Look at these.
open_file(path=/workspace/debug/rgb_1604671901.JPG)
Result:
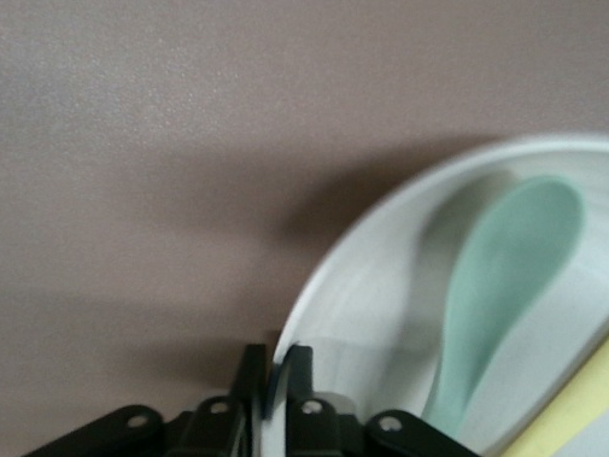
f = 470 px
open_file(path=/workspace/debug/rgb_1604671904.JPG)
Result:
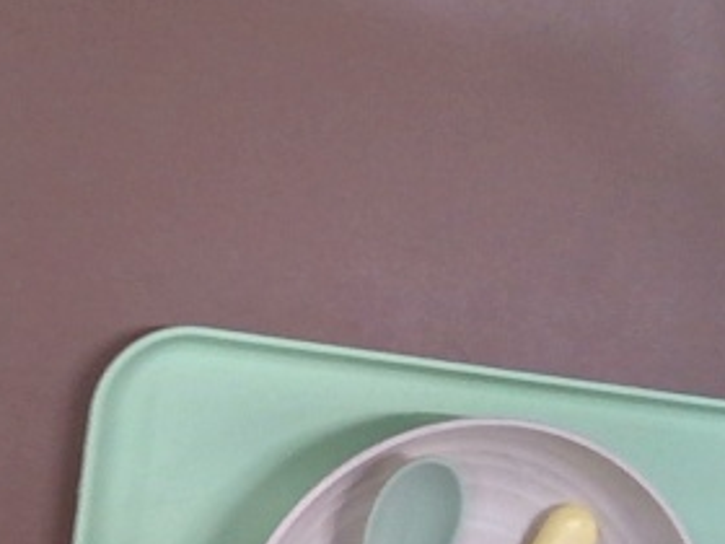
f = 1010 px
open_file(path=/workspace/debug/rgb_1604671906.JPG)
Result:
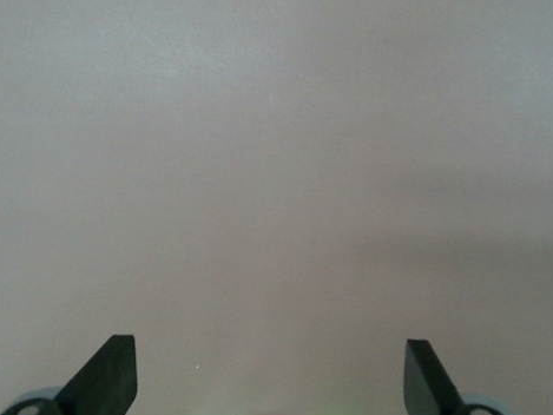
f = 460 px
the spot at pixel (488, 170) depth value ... 63.3 cm.
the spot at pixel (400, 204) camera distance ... 65.4 cm.
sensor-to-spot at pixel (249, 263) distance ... 69.4 cm.
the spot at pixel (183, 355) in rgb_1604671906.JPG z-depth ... 73.7 cm.
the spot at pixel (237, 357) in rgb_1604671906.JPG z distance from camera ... 72.9 cm.
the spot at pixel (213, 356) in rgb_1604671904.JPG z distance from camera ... 34.4 cm.
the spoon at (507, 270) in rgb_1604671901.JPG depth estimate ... 16.6 cm.
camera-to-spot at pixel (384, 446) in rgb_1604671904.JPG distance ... 34.5 cm.
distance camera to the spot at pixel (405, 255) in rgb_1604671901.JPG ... 16.6 cm.
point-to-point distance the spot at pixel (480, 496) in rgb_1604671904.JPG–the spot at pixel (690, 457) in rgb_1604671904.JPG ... 9.5 cm.
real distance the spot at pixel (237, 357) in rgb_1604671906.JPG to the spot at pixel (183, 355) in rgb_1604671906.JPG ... 8.6 cm.
